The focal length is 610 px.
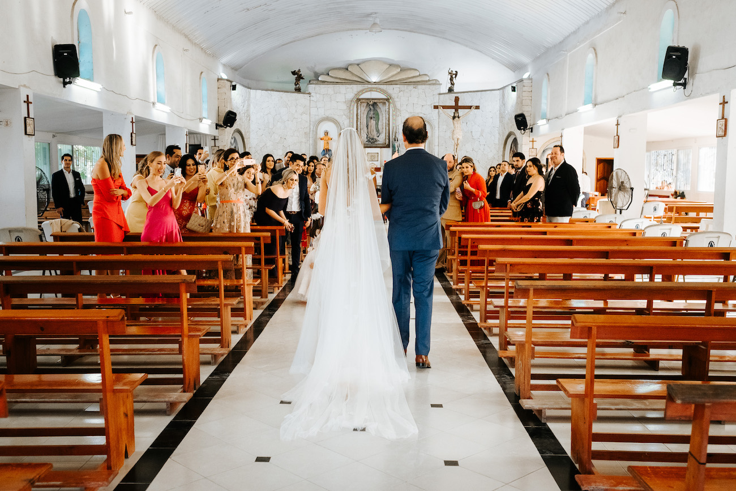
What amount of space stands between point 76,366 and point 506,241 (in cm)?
364

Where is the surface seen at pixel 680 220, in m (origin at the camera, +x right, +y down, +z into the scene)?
(5.73, -0.47, 11.14)

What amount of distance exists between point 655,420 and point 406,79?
17521 mm

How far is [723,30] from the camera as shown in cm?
733

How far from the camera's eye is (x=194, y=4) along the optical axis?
1205cm

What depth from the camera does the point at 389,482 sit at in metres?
2.63

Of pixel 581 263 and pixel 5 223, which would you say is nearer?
pixel 581 263

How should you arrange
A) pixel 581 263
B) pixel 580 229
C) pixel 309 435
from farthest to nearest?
1. pixel 580 229
2. pixel 581 263
3. pixel 309 435

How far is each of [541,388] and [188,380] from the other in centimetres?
211

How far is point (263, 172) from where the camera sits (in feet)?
31.1

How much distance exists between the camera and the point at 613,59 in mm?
11047

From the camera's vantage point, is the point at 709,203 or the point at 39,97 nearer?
the point at 39,97

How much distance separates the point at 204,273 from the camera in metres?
6.61

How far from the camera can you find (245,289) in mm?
5344

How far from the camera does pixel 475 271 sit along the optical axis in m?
7.66

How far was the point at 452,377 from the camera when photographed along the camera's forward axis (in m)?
4.05

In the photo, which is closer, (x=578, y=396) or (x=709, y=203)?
(x=578, y=396)

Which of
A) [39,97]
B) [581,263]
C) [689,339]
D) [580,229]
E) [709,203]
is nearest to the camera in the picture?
[689,339]

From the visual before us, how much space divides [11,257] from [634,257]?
4564 millimetres

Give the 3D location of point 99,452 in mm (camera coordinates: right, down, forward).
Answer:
(-1179, 911, 2672)

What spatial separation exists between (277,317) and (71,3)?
5517mm

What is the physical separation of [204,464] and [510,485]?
139cm

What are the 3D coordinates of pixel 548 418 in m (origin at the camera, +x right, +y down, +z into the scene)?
(0.99, 0.96, 3.35)
